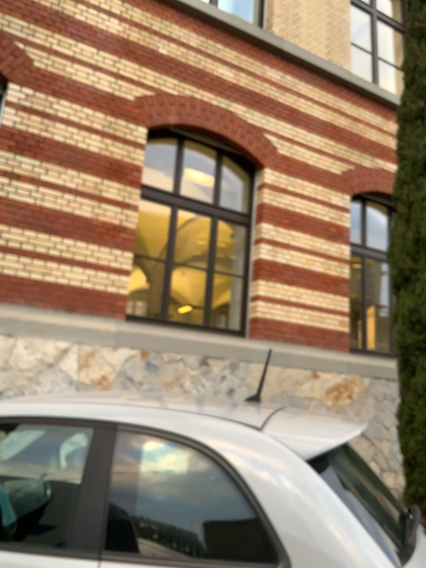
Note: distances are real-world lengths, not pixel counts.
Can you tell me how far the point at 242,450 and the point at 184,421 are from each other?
218 millimetres

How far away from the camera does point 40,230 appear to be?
493cm

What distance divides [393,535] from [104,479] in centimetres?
92

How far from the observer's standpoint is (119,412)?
63.5 inches

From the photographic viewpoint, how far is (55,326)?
15.5ft

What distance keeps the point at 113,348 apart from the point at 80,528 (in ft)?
11.8

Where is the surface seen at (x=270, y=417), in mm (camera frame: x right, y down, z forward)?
(196, 467, 1612)

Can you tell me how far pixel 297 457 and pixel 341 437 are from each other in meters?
0.18

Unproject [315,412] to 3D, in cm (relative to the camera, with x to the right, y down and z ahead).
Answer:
(36, 47, 168)

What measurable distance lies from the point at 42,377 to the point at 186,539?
111 inches

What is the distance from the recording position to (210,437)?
1503 millimetres

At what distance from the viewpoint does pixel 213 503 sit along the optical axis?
83.8 inches

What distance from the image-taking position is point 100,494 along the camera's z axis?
146 centimetres

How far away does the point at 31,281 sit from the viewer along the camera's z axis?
15.6ft

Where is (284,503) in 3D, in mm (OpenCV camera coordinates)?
(202, 634, 1351)

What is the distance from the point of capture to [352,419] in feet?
5.42

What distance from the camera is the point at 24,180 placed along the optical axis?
4984mm
